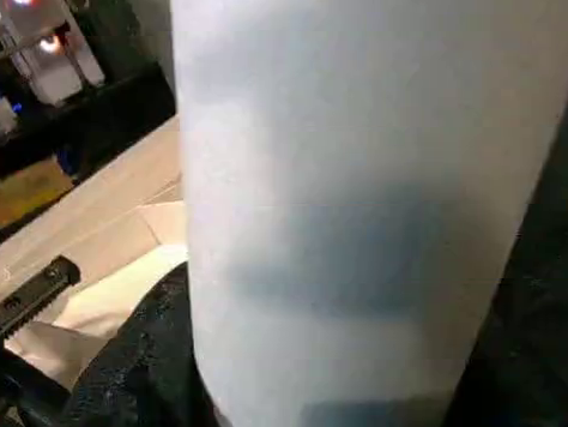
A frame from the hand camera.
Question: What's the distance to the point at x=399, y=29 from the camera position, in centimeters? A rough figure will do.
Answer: ~4cm

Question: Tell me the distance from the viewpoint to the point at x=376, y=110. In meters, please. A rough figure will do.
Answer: ~0.04m

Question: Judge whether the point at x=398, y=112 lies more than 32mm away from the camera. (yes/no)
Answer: yes

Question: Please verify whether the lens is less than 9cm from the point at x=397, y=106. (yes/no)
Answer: yes

